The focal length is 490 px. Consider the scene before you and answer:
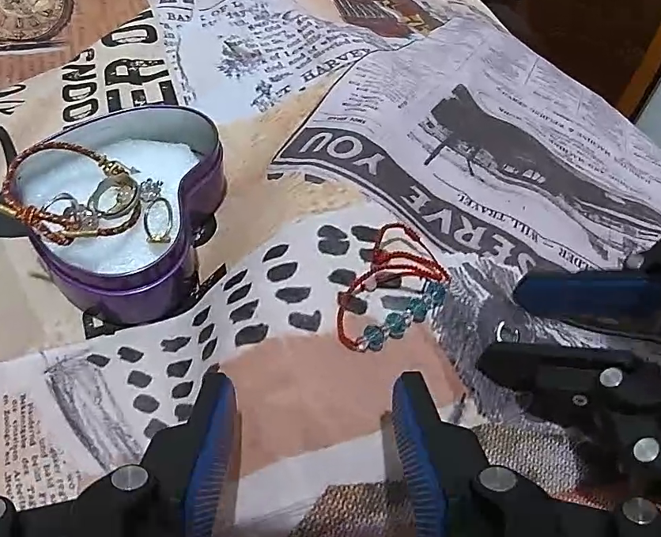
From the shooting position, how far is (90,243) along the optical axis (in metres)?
0.177

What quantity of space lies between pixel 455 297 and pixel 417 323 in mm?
21

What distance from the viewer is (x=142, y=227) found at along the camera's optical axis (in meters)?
0.184

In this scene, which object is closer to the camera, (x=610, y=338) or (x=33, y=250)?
(x=610, y=338)

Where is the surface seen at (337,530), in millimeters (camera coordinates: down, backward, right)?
(69, -115, 2)

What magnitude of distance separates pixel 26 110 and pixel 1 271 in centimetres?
10.7

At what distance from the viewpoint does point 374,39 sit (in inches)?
12.28

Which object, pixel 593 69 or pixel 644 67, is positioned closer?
pixel 644 67

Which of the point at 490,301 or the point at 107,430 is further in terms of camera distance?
the point at 490,301

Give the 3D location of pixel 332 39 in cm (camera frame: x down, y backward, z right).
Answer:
(-14.9, -29.1, 0.2)

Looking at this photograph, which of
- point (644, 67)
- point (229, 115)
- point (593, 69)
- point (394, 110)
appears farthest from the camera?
point (593, 69)

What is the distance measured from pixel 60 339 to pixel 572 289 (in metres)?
0.204

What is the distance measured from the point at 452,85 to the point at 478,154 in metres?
0.067

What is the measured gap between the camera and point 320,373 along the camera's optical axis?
14.8 centimetres

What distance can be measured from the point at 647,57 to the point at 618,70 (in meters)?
0.718

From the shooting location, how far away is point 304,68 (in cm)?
28.1

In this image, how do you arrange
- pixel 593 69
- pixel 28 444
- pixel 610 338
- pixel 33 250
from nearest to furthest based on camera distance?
1. pixel 28 444
2. pixel 610 338
3. pixel 33 250
4. pixel 593 69

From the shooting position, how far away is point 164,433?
0.094 m

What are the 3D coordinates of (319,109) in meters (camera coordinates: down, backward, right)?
(-0.084, -0.247, -0.005)

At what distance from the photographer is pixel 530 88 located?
335 mm

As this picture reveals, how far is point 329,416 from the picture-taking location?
13.9cm

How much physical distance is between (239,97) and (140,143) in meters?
0.077

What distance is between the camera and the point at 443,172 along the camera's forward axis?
8.91 inches
